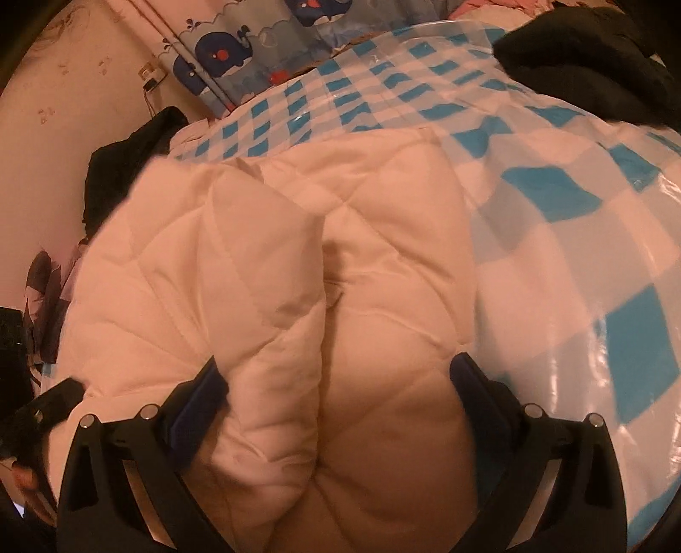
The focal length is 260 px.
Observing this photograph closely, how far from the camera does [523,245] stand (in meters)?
0.121

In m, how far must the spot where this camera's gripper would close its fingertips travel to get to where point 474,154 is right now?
0.205

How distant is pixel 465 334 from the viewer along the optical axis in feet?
0.374

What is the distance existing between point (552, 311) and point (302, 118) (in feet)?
1.819

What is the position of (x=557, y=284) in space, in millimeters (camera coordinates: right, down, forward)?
(111, 0, 101)

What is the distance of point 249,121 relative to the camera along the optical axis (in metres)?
0.603

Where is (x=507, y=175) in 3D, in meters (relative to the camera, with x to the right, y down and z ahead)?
(0.122, -0.080, 0.152)

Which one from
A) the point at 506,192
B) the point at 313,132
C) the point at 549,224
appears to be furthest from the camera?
the point at 313,132

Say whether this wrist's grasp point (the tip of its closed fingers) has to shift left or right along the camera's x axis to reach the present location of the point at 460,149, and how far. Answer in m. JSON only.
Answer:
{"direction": "right", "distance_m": 0.113}

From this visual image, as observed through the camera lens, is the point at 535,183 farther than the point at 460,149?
No

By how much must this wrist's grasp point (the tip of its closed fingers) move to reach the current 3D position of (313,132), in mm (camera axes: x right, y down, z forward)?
(-50, -295, 264)

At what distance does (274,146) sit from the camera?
0.473 meters

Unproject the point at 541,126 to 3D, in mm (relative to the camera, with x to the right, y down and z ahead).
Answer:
(200, -158, 169)

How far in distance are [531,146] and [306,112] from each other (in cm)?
47.1

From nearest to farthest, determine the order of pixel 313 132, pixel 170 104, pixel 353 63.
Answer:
pixel 313 132 → pixel 353 63 → pixel 170 104

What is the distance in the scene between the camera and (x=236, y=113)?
0.653 meters

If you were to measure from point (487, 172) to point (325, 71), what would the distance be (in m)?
0.613

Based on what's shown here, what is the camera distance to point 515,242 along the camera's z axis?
0.125 m

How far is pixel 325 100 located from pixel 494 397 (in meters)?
0.598

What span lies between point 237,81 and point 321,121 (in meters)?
0.721

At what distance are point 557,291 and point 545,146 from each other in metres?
0.152

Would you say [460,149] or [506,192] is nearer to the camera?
[506,192]

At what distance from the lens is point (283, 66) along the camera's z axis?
2.419 ft

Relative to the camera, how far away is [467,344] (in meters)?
0.113

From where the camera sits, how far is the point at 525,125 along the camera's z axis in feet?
0.587

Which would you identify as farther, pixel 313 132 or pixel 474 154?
pixel 313 132
